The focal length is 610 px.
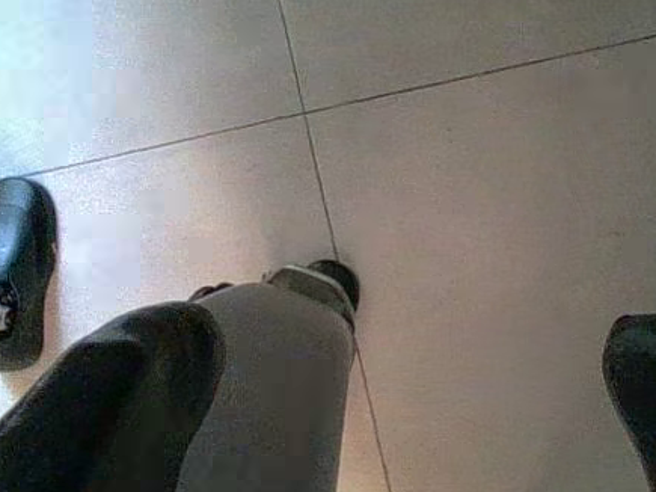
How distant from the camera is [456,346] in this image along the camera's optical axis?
614mm

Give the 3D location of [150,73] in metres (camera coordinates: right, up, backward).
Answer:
(-0.173, 0.168, -0.621)

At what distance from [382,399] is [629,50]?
0.427 m

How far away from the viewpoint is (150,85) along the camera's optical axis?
24.49 inches

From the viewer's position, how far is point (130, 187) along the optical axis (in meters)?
0.630

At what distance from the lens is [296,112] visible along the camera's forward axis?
2.010 feet

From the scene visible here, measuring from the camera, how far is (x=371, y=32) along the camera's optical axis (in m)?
0.600

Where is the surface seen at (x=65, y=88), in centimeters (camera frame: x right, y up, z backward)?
(-25.6, 15.3, -63.0)

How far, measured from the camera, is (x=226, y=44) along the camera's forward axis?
0.613 meters

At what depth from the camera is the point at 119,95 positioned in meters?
0.625

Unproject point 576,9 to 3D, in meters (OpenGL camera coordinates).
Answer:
(0.241, 0.229, -0.583)

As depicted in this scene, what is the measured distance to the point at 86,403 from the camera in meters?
0.069

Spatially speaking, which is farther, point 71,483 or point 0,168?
point 0,168

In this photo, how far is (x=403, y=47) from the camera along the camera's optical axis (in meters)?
0.599

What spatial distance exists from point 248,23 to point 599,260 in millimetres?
420

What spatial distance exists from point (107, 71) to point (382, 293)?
34.7cm

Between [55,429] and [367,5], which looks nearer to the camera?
[55,429]

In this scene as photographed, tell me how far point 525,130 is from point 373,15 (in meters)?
0.185

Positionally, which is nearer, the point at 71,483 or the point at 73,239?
the point at 71,483

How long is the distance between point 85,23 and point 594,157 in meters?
0.516

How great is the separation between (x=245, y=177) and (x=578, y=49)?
0.351 metres
